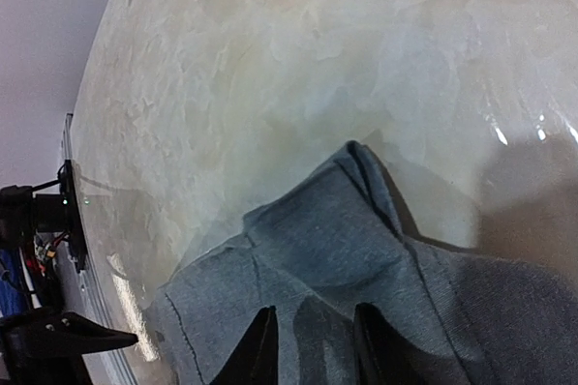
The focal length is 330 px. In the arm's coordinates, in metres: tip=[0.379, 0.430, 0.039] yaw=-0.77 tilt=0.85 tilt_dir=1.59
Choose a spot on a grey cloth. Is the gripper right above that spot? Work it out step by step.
Grey cloth: pixel (532, 339)
Spot straight below the gripper: (362, 298)
Gap right in the picture ≈ 0.063 m
Gap up in the picture ≈ -0.006 m
Picture right, in the arm's axes = (cos(yaw), sin(yaw)) = (cos(-0.77), sin(-0.77)) = (0.718, -0.696)
Picture up, in the arm's axes = (-sin(yaw), cos(yaw)) = (0.696, 0.718)
Move = gap right × picture right + gap up × picture up = 0.063 × (0.718, -0.696) + (-0.006) × (0.696, 0.718) = (0.041, -0.048) m
Goal = tip + move = (0.379, 0.430) + (0.041, -0.048) = (0.420, 0.382) m
Length of the move = √(0.041² + (-0.048)²) = 0.063 m
Lined up (within 0.02 m)? 0.063 ≥ 0.02, so no
